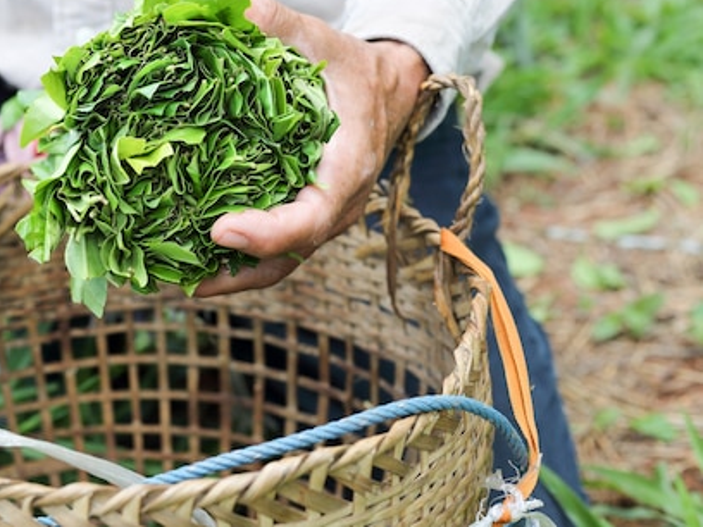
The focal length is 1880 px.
<question>How much distance separates the camera from the orange strap at (507, 353)? [centimeters]</question>
<answer>102.8 cm</answer>
<question>Next, the distance between the orange strap at (507, 353) and pixel (417, 52). [centimeters]</question>
<answer>22.2 cm</answer>
<question>Which of pixel (643, 426) and pixel (157, 164) is the camera farther from?</question>
<answer>Pixel (643, 426)</answer>
